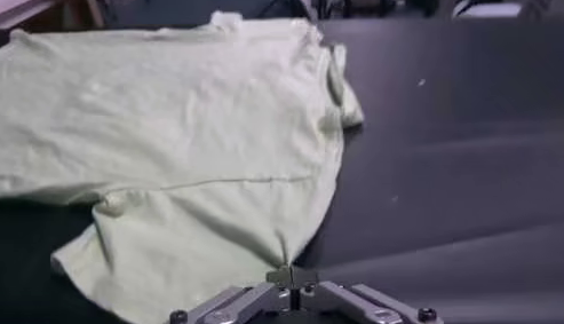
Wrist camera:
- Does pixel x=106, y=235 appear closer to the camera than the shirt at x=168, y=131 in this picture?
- yes
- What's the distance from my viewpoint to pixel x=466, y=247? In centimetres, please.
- The depth is 26.5 centimetres.
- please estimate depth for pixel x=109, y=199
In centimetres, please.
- About 29.6 centimetres from the camera.
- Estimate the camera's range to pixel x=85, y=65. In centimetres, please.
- Somewhere near 54.9 centimetres.
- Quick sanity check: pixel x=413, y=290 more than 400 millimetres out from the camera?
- no
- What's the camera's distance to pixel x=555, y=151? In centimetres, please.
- Somewhere near 35.2 centimetres.
